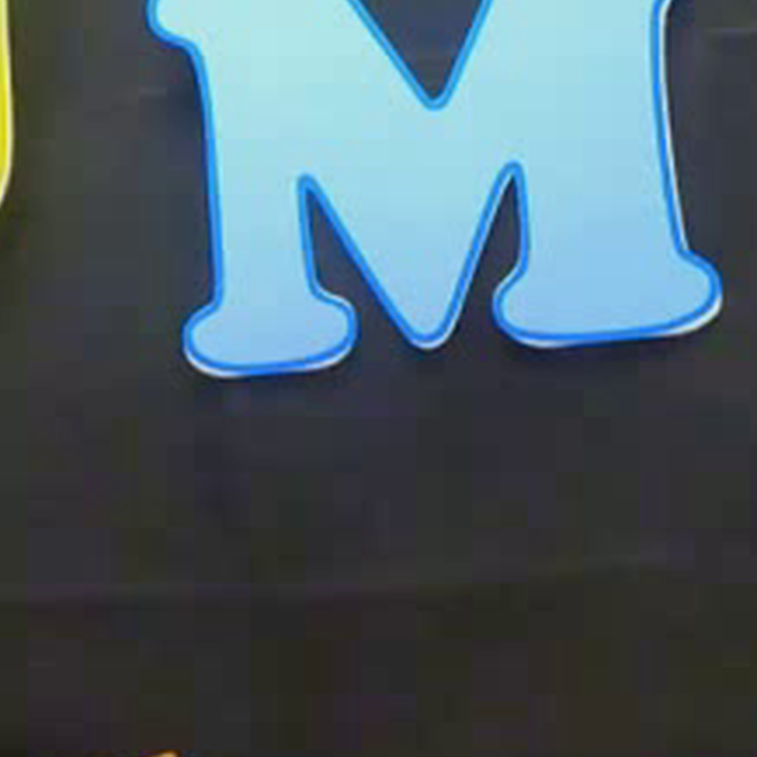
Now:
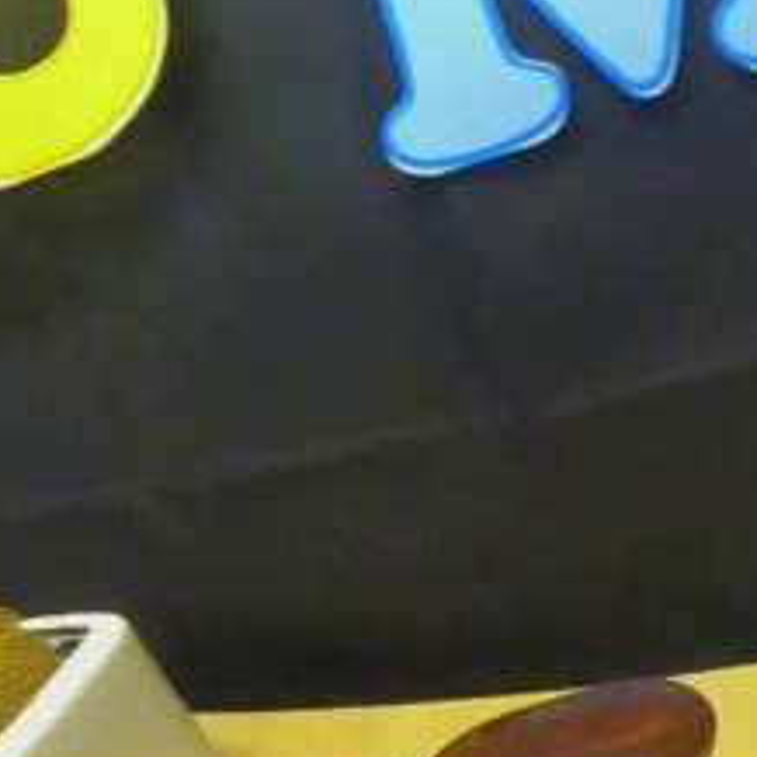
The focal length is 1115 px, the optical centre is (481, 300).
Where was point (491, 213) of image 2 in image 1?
[265, 416]
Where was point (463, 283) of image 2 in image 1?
[226, 470]
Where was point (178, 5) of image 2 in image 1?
[23, 164]
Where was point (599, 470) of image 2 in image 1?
[309, 644]
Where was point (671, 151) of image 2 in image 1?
[434, 393]
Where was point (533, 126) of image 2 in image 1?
[318, 353]
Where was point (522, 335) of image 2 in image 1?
[265, 521]
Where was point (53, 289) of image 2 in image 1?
out of view
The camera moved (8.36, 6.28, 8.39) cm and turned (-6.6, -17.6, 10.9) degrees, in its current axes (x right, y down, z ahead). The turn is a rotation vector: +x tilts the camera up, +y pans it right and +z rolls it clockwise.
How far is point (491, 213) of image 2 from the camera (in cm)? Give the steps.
Same point in image 1: (265, 416)
Lens distortion: too large to triangulate
Estimated depth ≈ 64.5 cm
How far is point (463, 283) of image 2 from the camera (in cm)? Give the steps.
Same point in image 1: (226, 470)
Lens distortion: too large to triangulate
Estimated depth ≈ 66.1 cm
